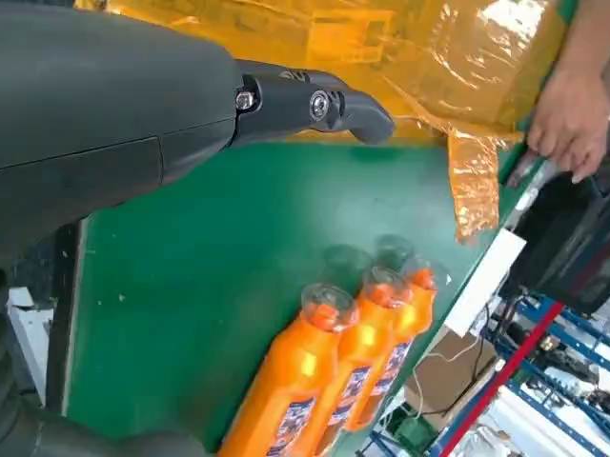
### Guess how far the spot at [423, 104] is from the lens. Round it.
39 centimetres

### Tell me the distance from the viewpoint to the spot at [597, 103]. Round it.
56 centimetres

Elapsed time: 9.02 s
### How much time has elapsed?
9.02 seconds

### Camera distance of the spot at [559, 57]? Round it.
56 centimetres

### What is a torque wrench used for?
Tightening bolts to a set torque

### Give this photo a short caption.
Robot hand above a green work table

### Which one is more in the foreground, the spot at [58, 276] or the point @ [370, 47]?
the spot at [58, 276]

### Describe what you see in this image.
A black robotic hand hangs over a green table holding three orange bottles with clear caps and a shiny amber plastic-covered item, with a person's hand at the right edge.

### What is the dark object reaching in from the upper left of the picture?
It is part of a black robot hand or gripper, with jointed fingers.

